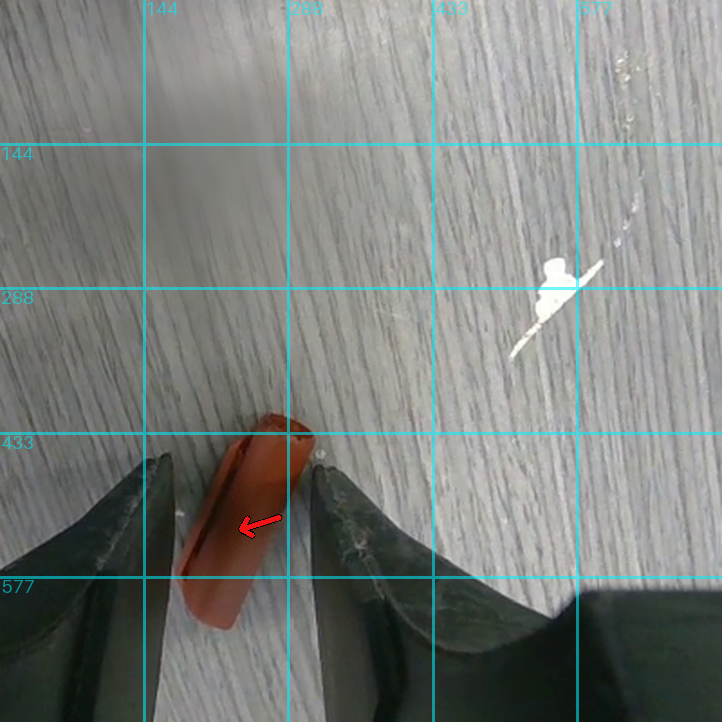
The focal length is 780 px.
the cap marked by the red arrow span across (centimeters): 1.5
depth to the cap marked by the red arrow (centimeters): 14.8
